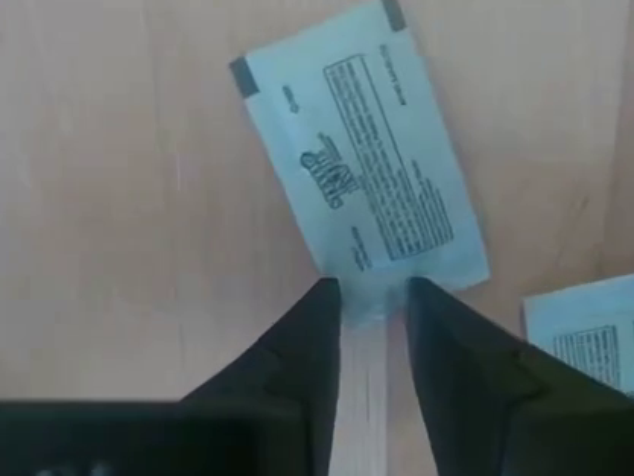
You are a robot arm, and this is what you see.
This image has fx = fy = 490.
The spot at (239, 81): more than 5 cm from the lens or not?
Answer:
Yep
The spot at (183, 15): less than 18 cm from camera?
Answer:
Yep
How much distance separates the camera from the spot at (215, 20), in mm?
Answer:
92 mm
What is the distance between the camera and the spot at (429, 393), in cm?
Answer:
8.9 cm
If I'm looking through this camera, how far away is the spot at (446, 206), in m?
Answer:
0.102 m
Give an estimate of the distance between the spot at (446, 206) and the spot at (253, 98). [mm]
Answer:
45 mm
